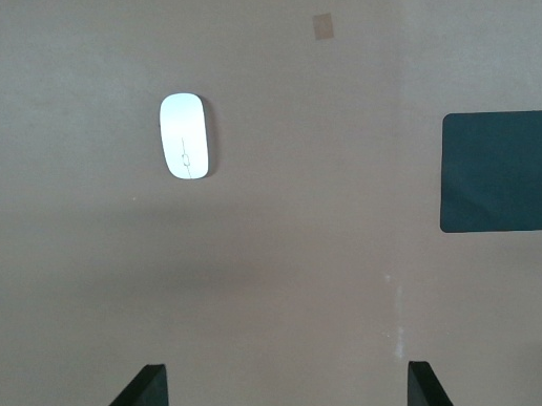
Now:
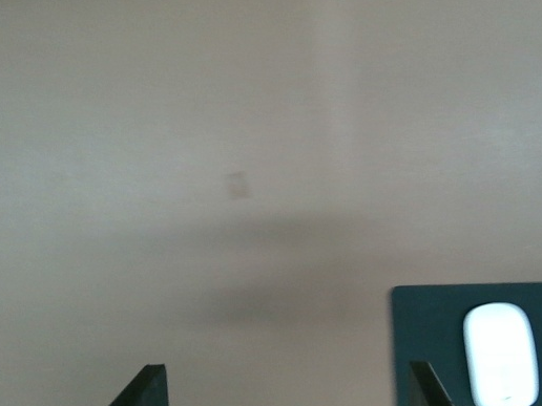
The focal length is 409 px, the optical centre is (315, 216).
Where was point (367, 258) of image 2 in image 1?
[432, 88]
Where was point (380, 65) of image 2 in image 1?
out of view
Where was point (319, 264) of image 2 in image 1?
[393, 94]
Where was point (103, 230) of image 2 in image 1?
[197, 66]
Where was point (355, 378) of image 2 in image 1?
[416, 189]
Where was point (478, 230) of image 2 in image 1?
[520, 64]
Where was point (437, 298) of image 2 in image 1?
[484, 121]
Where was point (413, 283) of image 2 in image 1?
[467, 109]
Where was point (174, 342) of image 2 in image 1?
[263, 167]
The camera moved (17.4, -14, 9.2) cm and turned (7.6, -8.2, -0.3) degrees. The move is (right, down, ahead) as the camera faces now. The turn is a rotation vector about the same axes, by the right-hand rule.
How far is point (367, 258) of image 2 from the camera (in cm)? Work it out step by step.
Match in image 1: (432, 88)
Lens distortion: small
Without the rotation = (432, 88) rotated by (-7.6, 8.2, 0.3) degrees = (494, 141)
Disparity in x = 494 - 367 = 127 px
Pixels from centre = 494 - 315 = 179 px
Depth = (focal length * move right - pixels from centre * move ahead) / disparity = (409 * 17.4 - 179 * 9.2) / 127 = (7116.6 - 1646.8) / 127 = 5469.8 / 127 = 43.1 cm
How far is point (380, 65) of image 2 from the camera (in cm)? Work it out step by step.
Match in image 1: out of view, so can't triangulate
Depth ≈ 40.4 cm
